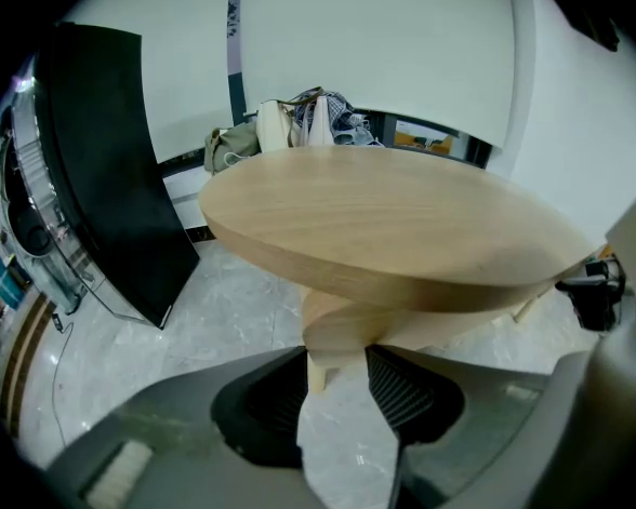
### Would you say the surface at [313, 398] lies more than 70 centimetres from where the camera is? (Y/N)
N

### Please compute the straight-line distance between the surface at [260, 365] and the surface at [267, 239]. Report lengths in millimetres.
57 millimetres

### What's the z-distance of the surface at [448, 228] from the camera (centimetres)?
5.9 centimetres

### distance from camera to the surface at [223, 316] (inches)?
20.2 inches

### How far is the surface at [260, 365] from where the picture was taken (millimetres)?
64 millimetres

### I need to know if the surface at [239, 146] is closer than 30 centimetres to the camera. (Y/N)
N

